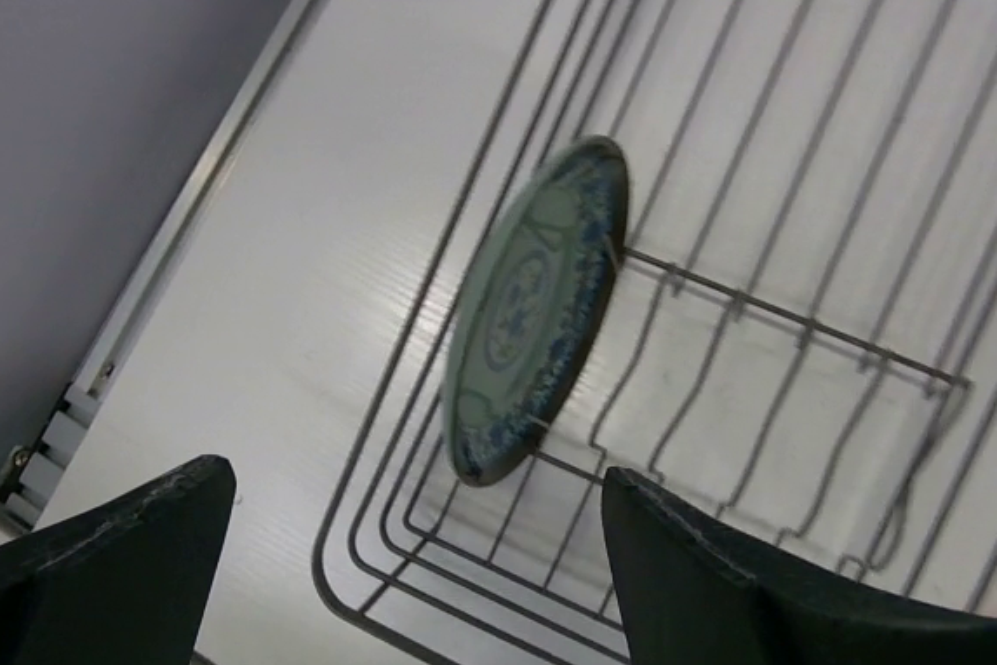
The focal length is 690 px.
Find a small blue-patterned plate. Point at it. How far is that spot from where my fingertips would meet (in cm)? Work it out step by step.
Where the fingertips would meet: pixel (412, 478), depth ~ 14.9 cm
Small blue-patterned plate: pixel (538, 282), depth ~ 29.1 cm
Ahead = object depth - fingertip depth = 29.1 - 14.9 = 14.2 cm
Right of the fingertips ~ 4.8 cm
Down from the fingertips ~ -6.7 cm
Straight-line distance = sqrt(ahead**2 + right**2 + down**2) = sqrt(14.2**2 + 4.8**2 + (-6.7)**2) = 16.4 cm
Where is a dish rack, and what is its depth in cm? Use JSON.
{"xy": [794, 361], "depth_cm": 34.3}
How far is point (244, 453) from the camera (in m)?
0.381
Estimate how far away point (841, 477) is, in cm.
33.9
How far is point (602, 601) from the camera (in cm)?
35.1
